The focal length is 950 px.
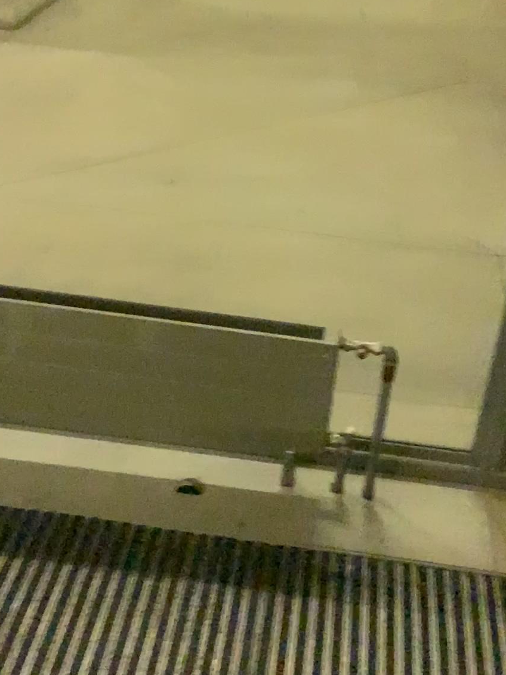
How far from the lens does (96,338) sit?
1916 mm

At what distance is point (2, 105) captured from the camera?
153 inches

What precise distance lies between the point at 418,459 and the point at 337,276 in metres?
0.93

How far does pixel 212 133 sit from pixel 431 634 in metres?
2.47

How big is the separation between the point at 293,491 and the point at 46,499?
1.71ft

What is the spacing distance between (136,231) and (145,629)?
62.3 inches

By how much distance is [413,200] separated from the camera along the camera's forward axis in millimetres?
3368

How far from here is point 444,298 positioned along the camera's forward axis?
9.33ft

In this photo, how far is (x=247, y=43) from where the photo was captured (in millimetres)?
4736

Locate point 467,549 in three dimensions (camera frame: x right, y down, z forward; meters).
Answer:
(0.44, 0.43, 1.96)

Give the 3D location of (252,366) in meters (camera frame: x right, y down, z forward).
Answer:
(0.00, 0.06, 1.91)

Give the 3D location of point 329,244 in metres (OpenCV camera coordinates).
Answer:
(0.25, -0.30, 3.06)

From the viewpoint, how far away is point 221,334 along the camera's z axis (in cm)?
189

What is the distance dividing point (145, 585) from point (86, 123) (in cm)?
239

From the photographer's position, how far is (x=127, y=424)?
205cm

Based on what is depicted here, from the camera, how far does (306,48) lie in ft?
15.5

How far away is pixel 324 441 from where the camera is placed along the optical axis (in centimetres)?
206
